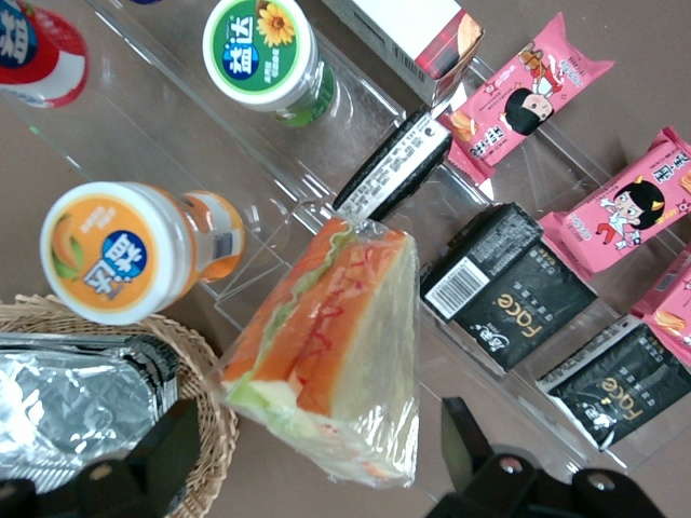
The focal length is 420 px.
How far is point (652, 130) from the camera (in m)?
0.342
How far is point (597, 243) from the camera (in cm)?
29.5
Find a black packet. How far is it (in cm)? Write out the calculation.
Pixel: (624, 385)
Edges: (579, 421), (662, 345)
Span in the image = √((662 − 579)² + (421 − 345)²) = 113 px
Actual span ≈ 6.8 cm
Depth = focal length × actual span ÷ span in the image = 420 × 6.8 ÷ 113 = 25.3 cm
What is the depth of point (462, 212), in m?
0.355
